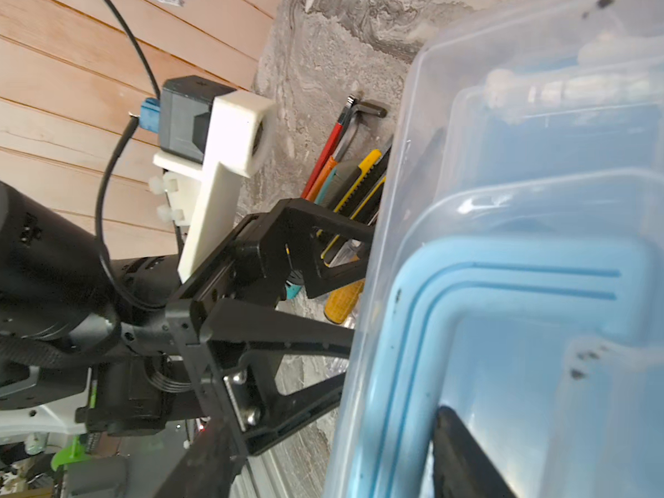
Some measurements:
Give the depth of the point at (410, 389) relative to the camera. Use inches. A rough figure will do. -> About 4 inches.
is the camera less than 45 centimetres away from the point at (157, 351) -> yes
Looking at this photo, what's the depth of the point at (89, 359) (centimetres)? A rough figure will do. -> The depth is 20 centimetres.
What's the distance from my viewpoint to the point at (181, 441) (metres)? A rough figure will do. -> It's 0.55 metres away.
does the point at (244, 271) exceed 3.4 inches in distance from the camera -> yes
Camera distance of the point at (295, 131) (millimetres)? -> The camera is 435 millimetres from the point at (295, 131).
